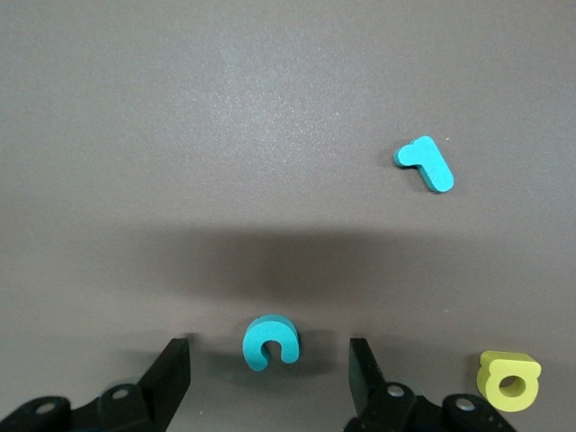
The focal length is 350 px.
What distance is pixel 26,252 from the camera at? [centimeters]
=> 15.2
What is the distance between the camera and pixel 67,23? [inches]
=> 5.6
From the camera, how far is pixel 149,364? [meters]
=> 0.158
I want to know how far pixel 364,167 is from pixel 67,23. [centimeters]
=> 13.8
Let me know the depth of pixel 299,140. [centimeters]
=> 15.0
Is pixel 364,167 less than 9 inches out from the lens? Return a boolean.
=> True
